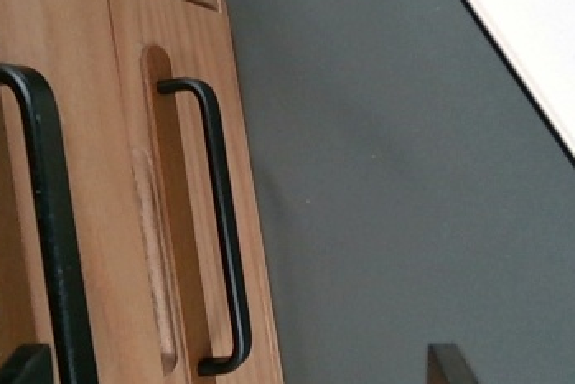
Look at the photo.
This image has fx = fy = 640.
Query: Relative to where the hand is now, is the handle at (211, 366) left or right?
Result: Left
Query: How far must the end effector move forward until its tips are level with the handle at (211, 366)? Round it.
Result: Roughly 19 cm
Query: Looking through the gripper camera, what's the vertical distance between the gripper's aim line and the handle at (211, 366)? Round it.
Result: Down by 10 cm
